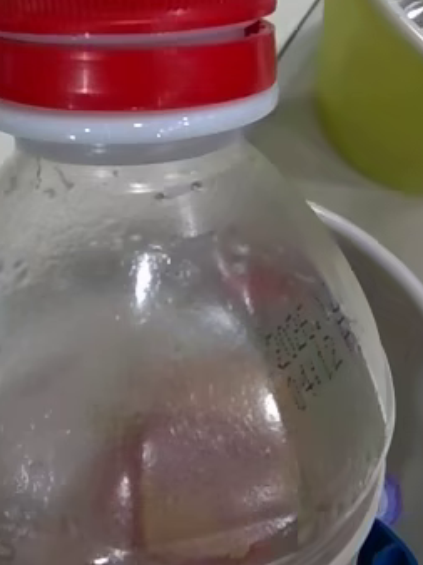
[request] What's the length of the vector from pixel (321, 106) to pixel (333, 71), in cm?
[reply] 8 cm.
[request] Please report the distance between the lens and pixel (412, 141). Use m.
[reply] 0.35 m.
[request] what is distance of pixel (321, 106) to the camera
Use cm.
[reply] 45 cm.
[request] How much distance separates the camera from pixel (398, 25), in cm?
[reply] 25 cm.
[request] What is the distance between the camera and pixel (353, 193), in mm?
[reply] 469 mm.
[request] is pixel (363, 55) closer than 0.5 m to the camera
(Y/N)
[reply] Y.
